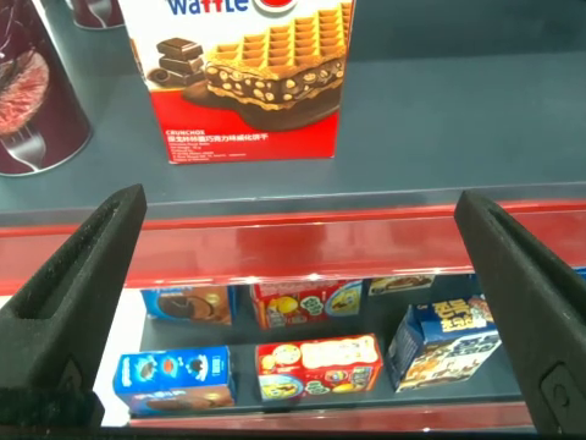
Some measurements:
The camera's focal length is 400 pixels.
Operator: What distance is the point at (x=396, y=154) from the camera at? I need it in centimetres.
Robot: Roughly 23.4 cm.
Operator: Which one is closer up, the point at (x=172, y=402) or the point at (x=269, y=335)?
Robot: The point at (x=172, y=402).
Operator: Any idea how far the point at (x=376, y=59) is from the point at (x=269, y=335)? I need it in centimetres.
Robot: Roughly 39.1 cm.
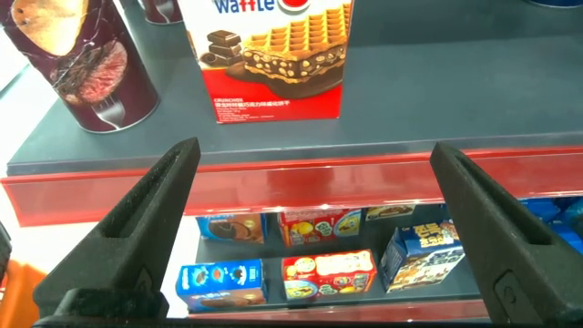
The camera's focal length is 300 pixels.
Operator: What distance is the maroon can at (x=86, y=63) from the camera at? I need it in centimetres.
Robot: Roughly 19.5 cm.
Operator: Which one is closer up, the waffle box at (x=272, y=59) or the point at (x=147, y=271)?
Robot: The point at (x=147, y=271).
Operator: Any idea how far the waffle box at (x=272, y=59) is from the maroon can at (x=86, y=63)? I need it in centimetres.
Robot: Roughly 12.4 cm.
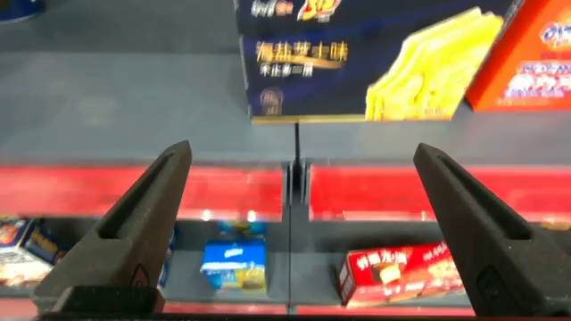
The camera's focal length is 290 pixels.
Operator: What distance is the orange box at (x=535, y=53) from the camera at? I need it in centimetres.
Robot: Roughly 20.1 cm.
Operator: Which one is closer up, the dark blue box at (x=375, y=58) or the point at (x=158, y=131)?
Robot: The dark blue box at (x=375, y=58).
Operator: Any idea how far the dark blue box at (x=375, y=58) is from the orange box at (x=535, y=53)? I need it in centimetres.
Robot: Roughly 11.5 cm.
